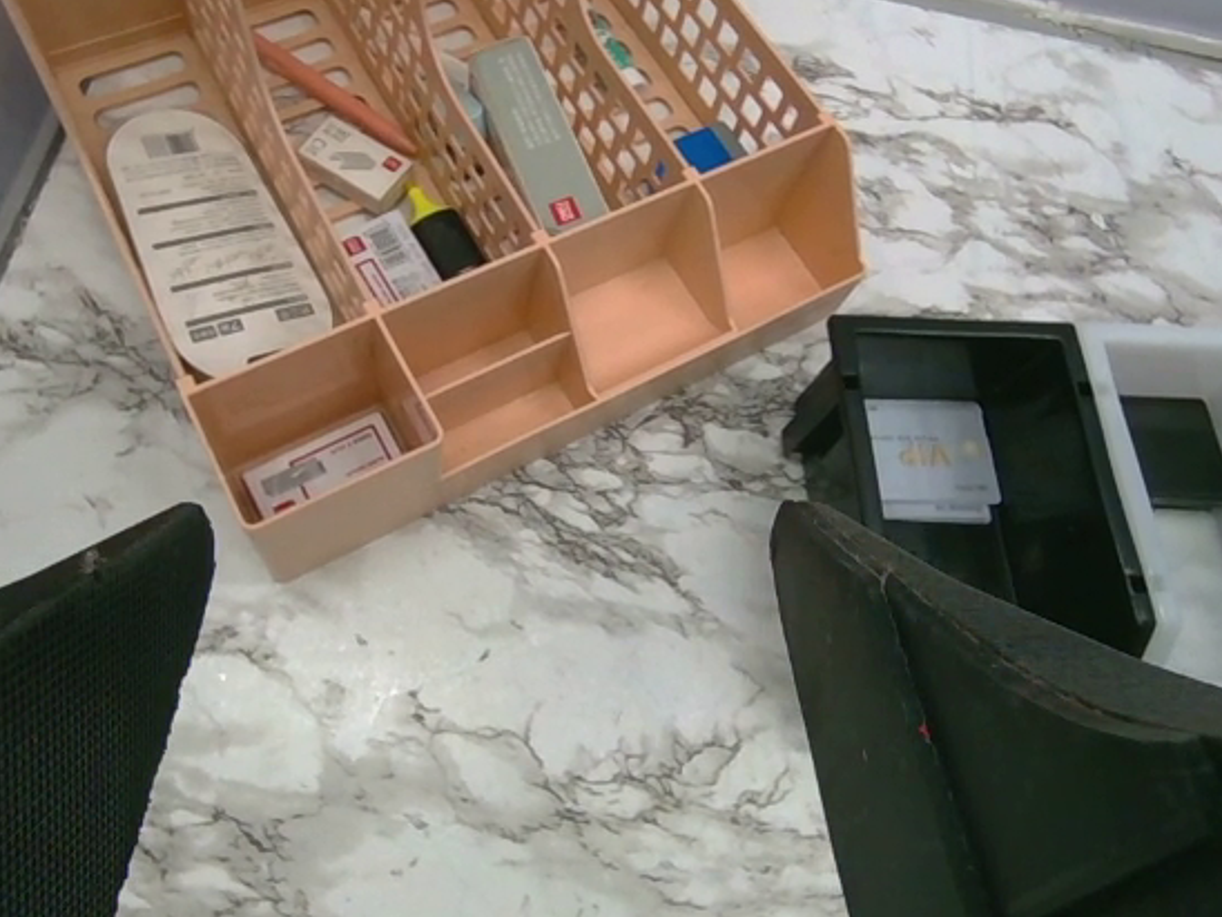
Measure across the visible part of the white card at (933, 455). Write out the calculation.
True size ≈ 6.3 cm
Endpoints: (933, 400), (933, 520)
Size in the image = 520 − 400 = 120 px
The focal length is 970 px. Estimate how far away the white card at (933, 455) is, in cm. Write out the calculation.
Depth = focal length × true size ÷ size in the image = 970 × 6.3 ÷ 120 = 50.9 cm
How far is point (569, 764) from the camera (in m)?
0.419
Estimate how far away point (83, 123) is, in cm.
51.7
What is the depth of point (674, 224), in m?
0.465
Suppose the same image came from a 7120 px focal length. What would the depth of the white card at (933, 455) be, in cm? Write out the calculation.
Depth = focal length × true size ÷ size in the image = 7120 × 6.3 ÷ 120 = 373.8 cm
